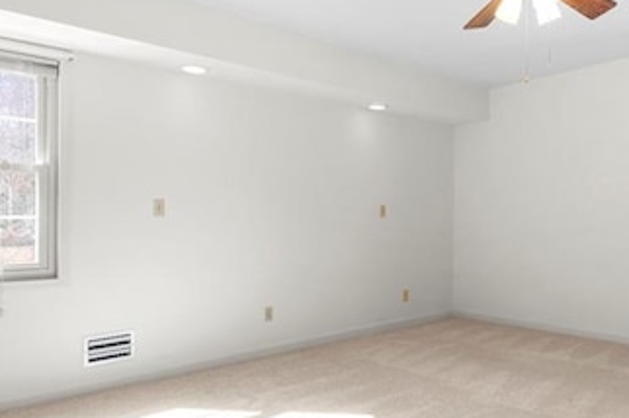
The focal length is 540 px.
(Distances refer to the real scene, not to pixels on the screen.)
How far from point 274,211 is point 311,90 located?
41.0 inches

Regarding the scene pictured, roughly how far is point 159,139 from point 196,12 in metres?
0.92

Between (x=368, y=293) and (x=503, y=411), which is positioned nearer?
(x=503, y=411)

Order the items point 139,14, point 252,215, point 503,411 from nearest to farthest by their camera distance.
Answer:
point 503,411 → point 139,14 → point 252,215

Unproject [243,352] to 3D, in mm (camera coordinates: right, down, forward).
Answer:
(-524, 1141, 4373)

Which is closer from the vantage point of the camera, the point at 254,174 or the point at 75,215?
the point at 75,215

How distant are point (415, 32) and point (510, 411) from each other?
269cm

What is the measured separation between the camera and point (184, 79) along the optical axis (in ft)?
13.7

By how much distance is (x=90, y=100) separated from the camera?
3.80 metres

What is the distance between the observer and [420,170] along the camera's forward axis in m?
5.58

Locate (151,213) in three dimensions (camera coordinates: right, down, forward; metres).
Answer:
(-1.09, 0.04, 4.01)

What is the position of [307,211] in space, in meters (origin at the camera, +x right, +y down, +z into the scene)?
(-0.02, 0.03, 4.78)

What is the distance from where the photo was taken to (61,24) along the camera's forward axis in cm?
324

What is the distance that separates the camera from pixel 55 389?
364cm

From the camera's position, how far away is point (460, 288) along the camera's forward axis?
577 cm

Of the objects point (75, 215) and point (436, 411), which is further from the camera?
point (75, 215)

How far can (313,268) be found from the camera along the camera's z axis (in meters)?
4.81

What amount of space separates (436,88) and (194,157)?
7.59 feet

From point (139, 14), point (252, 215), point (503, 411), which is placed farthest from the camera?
point (252, 215)

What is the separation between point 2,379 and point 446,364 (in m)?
2.83

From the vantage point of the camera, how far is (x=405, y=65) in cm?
475

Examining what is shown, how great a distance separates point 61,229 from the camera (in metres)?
3.70

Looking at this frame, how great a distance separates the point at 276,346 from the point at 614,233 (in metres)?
3.09
